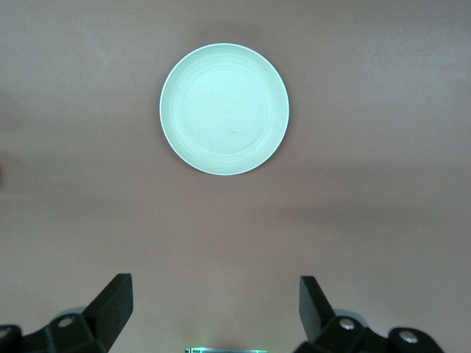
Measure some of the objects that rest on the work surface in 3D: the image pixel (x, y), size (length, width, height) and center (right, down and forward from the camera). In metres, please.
light green plate: [224, 109], [0.221, 0.220, 0.019], [-0.018, -0.115, 0.512] m

